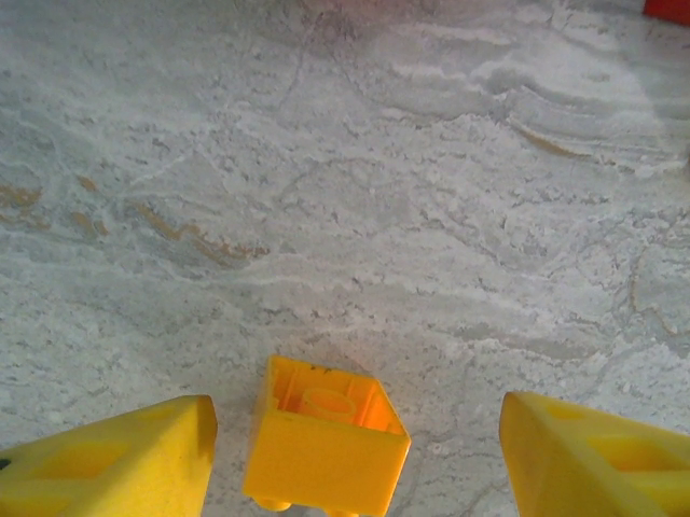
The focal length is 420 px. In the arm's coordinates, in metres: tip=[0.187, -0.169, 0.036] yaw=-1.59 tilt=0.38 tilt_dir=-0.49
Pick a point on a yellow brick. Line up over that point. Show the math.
Yellow brick: at (325, 442)
Spot straight below the gripper: (356, 418)
Gap right in the picture ≈ -0.007 m
Gap up in the picture ≈ -0.001 m
Picture right, in the arm's axes = (cos(yaw), sin(yaw)) = (cos(-1.59), sin(-1.59)) = (-0.019, -1.000)
Picture up, in the arm's axes = (-sin(yaw), cos(yaw)) = (1.000, -0.019)
Move = gap right × picture right + gap up × picture up = -0.007 × (-0.019, -1.000) + (-0.001) × (1.000, -0.019) = (-0.001, 0.007) m
Goal = tip + move = (0.187, -0.169) + (-0.001, 0.007) = (0.186, -0.162) m
Distance to move = √((-0.001)² + 0.007²) = 0.007 m
Lined up to begin with (within 0.02 m)? 0.007 < 0.02, so yes
